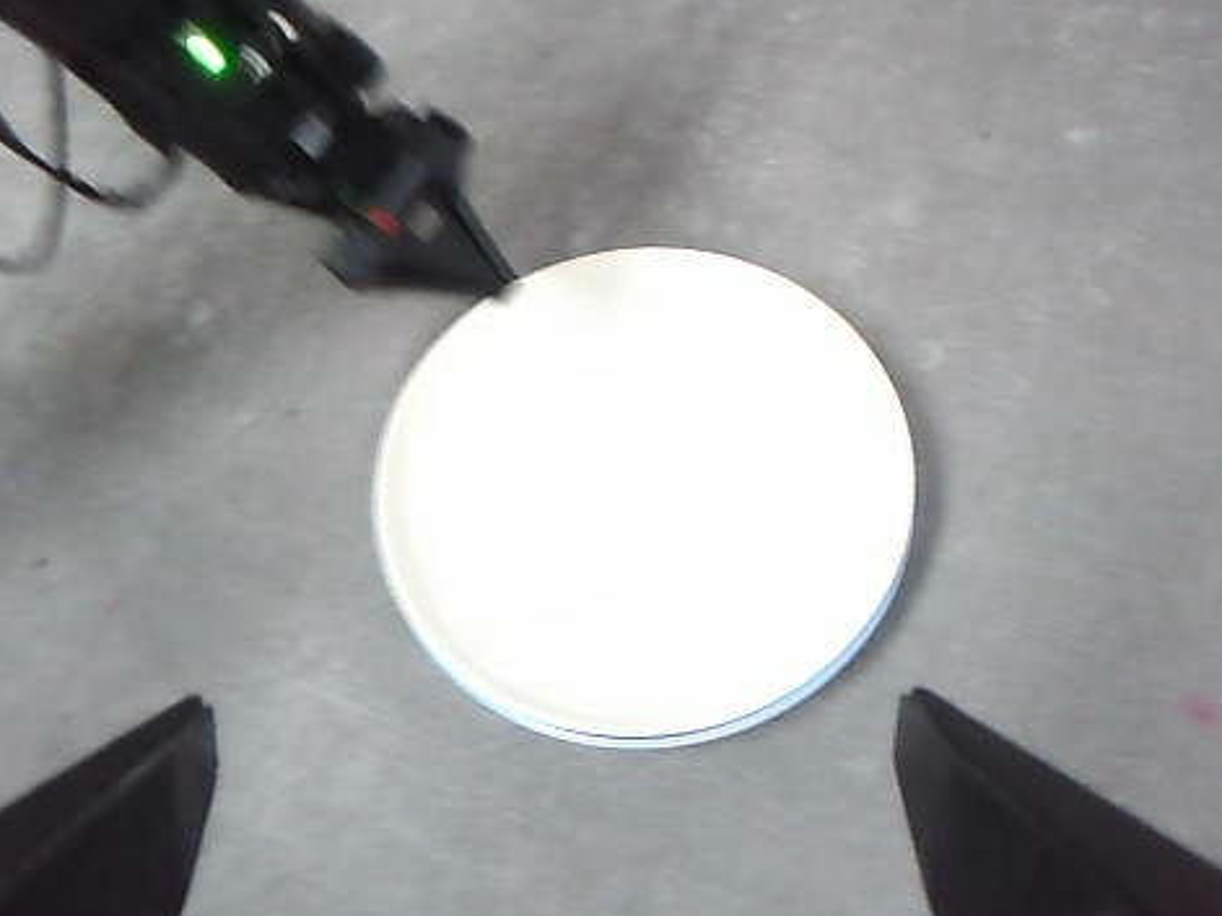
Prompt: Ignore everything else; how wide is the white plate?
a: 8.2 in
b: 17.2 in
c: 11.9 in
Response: a: 8.2 in

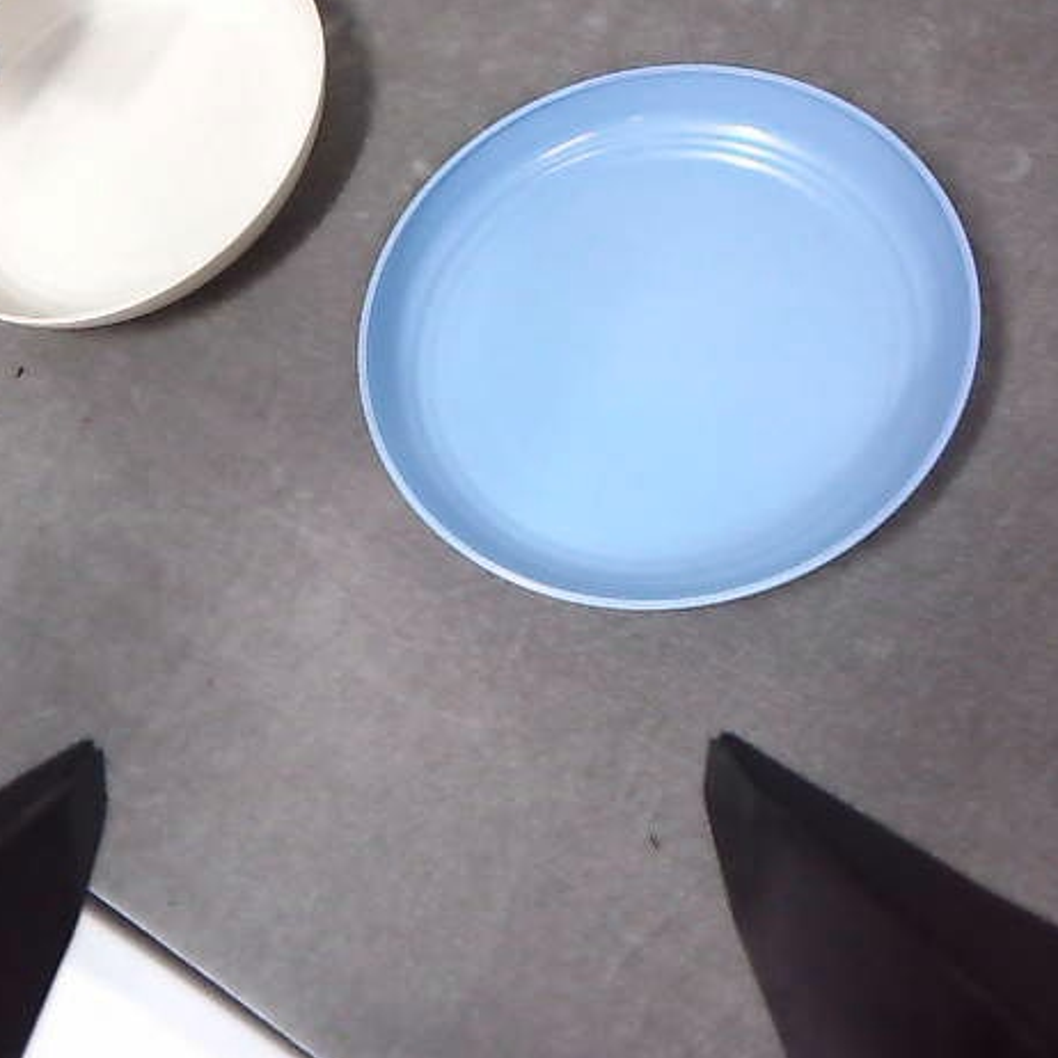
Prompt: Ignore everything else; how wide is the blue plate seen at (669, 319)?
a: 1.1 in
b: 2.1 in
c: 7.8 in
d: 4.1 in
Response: c: 7.8 in

